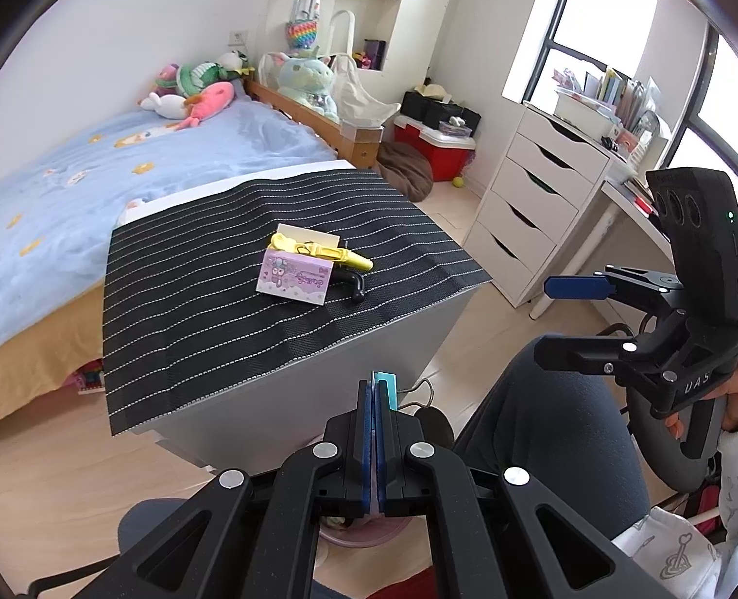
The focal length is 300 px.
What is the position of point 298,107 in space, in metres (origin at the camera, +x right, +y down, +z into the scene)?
(-0.200, -0.545, 0.702)

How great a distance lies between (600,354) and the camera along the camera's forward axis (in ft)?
0.344

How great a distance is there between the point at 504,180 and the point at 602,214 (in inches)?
14.45

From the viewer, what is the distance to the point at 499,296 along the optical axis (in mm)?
1095

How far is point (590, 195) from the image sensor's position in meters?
0.671

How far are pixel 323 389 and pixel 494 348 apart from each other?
2.523ft

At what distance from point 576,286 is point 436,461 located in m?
0.193

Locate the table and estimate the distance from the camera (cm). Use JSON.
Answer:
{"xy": [199, 300], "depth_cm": 25.2}

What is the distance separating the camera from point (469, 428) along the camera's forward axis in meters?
0.385

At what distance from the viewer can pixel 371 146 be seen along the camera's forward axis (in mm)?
534

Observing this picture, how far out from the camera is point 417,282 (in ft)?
1.046

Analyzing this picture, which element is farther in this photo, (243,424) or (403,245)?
(403,245)

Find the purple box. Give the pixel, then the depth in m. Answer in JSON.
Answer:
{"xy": [294, 276], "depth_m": 0.262}

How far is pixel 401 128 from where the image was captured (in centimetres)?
153.8

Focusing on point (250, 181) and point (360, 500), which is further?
point (250, 181)

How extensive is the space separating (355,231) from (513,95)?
1656 mm

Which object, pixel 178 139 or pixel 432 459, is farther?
pixel 178 139

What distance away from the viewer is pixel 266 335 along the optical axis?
243 mm

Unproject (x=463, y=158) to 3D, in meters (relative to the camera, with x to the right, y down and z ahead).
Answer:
(0.552, -0.840, 1.564)
